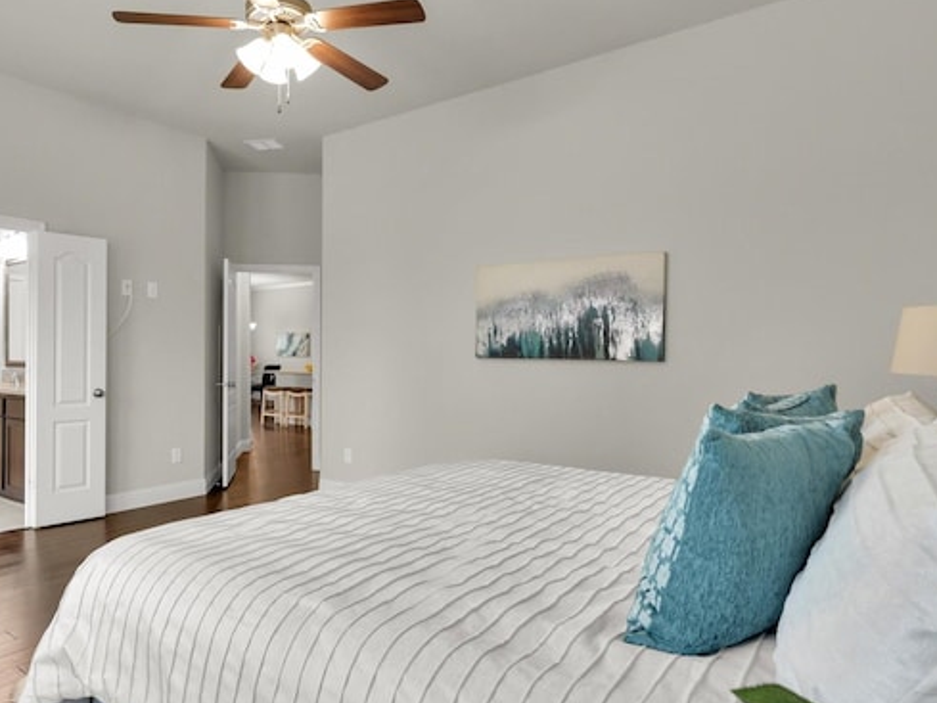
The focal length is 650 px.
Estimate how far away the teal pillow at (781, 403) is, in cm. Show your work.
Edge pixels: (736, 406), (837, 395)
Physical span ≈ 29.2 cm
Span in the image = √((837 - 736)² + (406 - 395)²) = 102 px
Depth = focal length · physical span / span in the image = 650 · 29.2 / 102 = 186.1 cm
